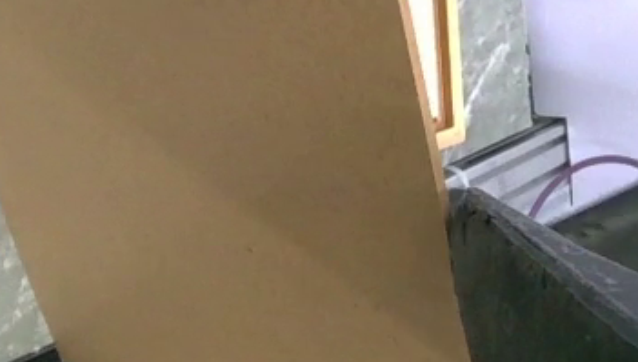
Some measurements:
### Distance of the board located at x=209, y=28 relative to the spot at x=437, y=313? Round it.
roughly 3in

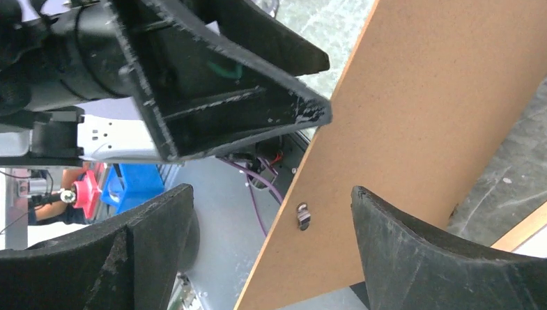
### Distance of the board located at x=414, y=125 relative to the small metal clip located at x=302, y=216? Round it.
roughly 4in

